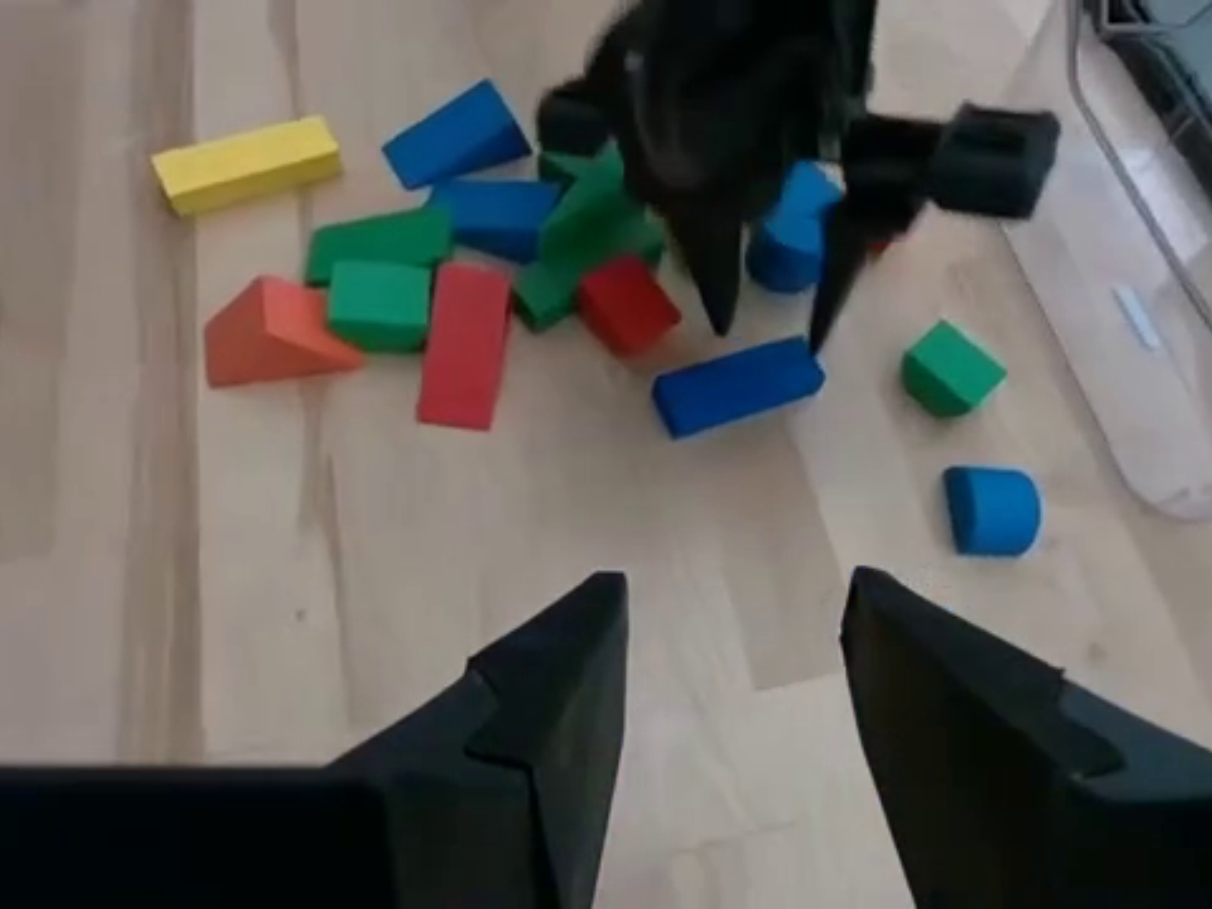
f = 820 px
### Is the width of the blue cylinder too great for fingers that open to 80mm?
Nope

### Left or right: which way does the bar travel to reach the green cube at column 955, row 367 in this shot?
Right

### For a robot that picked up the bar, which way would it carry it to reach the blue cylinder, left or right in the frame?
Right

